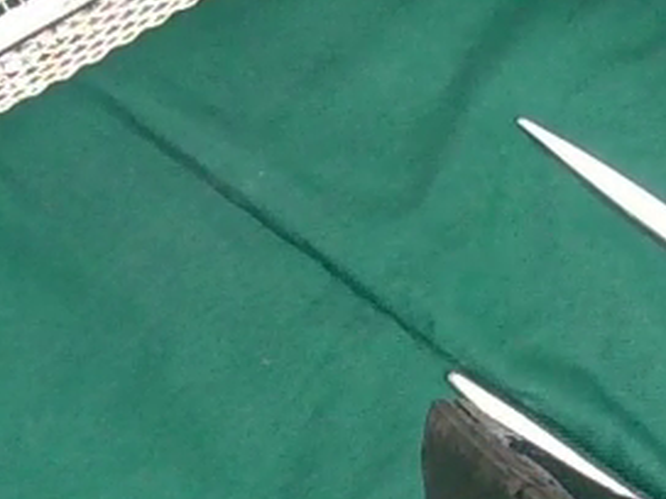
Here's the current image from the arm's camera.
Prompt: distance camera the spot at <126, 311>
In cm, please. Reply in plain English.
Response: I'd say 29.1 cm.

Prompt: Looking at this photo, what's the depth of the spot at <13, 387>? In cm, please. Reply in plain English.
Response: That's 28.4 cm.

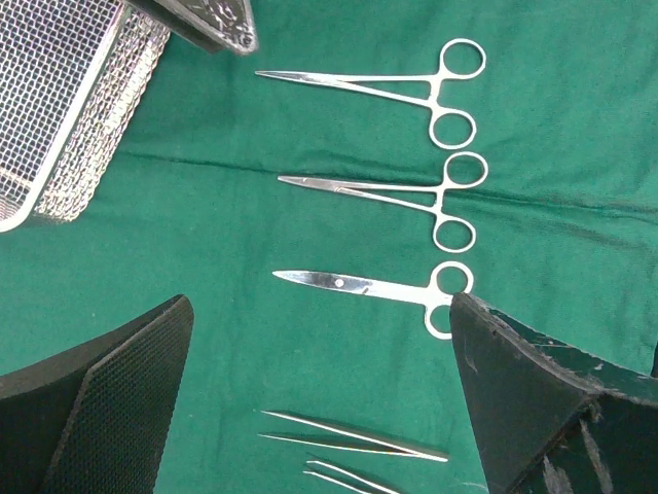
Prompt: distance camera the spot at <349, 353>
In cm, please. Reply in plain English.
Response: I'd say 31.1 cm.

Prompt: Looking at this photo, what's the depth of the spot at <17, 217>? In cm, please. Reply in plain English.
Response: That's 26.1 cm.

